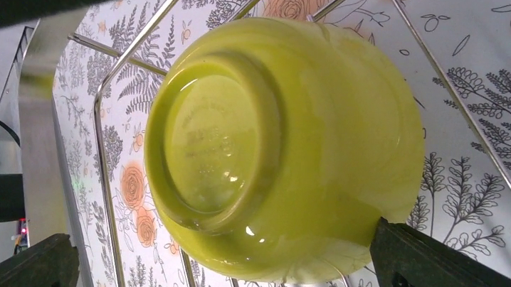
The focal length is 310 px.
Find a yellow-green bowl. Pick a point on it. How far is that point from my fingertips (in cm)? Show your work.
Where the fingertips would meet: at (223, 249), depth ≈ 9.5 cm
Yellow-green bowl: at (283, 147), depth ≈ 8.7 cm
Ahead = object depth - fingertip depth = 8.7 - 9.5 = -0.8 cm
Right of the fingertips ≈ 1.7 cm
Down from the fingertips ≈ -3.2 cm
Total distance = sqrt(ahead^2 + right^2 + down^2) = sqrt((-0.8)^2 + 1.7^2 + (-3.2)^2) = 3.7 cm
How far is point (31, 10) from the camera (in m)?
0.04
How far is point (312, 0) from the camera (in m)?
0.16
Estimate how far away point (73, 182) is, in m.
0.37
